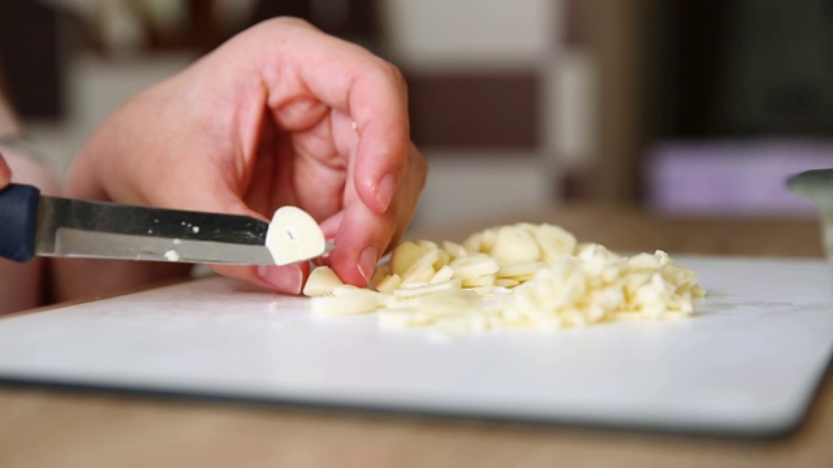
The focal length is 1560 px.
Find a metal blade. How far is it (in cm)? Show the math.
Location: (147, 233)
Endpoints: (38, 225), (264, 243)
Apparent span = sqrt((264 - 38)^2 + (243 - 225)^2) = 227 px
Physical span: about 7.4 cm
Depth = focal length * physical span / apparent span = 1560 * 7.4 / 227 = 50.9 cm
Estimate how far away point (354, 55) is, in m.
0.56
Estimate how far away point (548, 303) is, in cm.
45.9
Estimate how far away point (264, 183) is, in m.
0.63
